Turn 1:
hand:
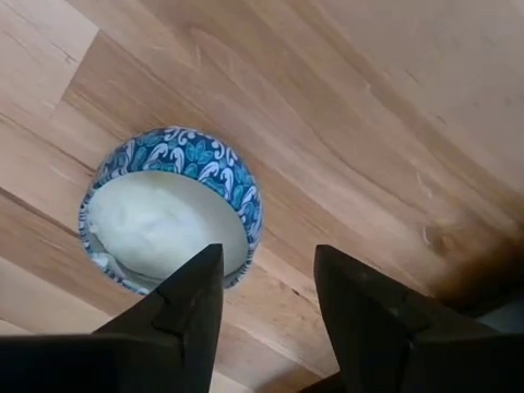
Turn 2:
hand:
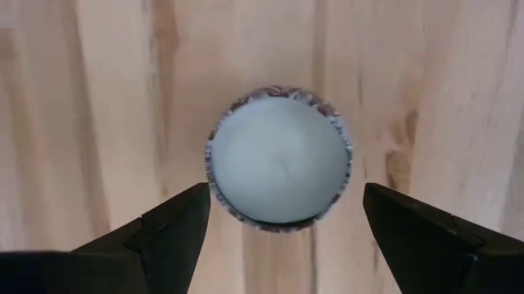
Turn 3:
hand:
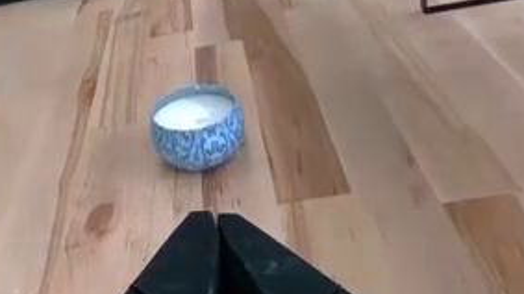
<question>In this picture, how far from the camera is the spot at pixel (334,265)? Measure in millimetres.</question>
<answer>321 millimetres</answer>
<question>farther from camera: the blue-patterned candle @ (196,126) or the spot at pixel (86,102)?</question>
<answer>the spot at pixel (86,102)</answer>
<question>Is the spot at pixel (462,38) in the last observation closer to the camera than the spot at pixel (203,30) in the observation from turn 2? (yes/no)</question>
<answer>no</answer>
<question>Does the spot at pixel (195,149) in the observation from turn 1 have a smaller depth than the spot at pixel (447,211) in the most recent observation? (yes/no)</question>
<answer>yes</answer>
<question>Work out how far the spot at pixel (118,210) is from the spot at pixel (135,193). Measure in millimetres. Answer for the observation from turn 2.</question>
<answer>18 millimetres</answer>
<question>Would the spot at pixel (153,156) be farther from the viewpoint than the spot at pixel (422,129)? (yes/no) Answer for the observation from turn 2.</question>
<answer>yes</answer>
